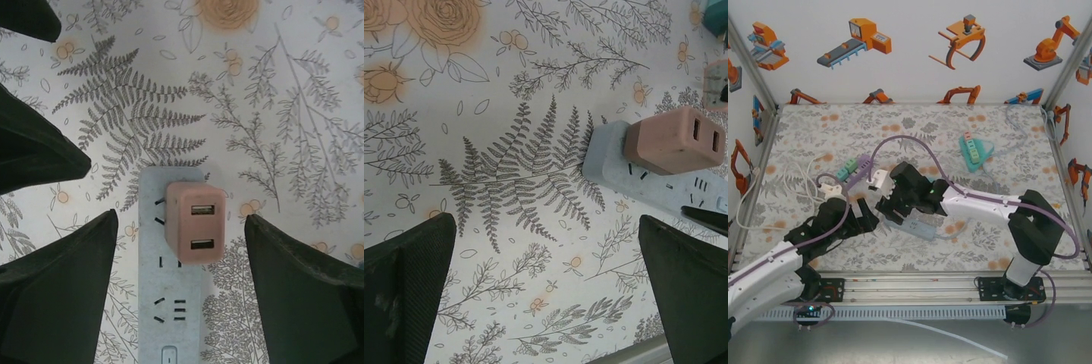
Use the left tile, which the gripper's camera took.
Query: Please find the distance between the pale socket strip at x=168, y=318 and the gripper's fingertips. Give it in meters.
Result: Around 0.098 meters.
